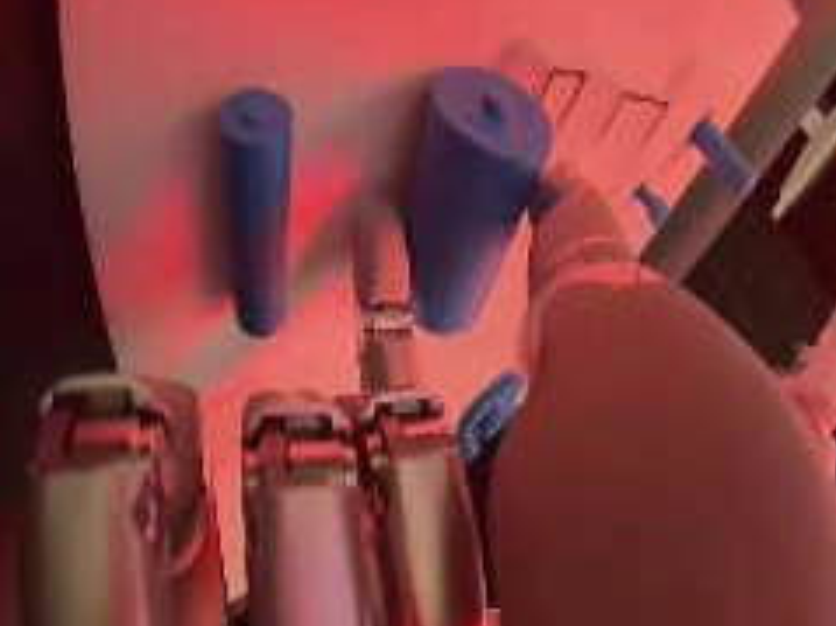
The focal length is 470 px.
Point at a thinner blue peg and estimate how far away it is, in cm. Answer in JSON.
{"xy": [257, 197], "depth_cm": 8.4}
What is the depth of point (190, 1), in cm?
6.3
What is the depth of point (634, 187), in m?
0.252
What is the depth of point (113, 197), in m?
0.075
